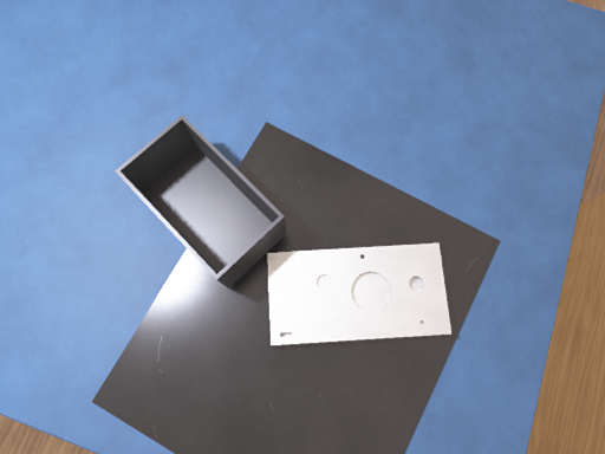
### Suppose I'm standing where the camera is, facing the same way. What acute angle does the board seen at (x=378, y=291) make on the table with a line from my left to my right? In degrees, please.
3°.

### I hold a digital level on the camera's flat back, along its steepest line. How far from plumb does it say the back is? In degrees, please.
76°.

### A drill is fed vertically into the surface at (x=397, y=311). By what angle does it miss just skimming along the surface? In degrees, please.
90°.

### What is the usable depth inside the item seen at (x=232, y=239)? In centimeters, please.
7 centimetres.

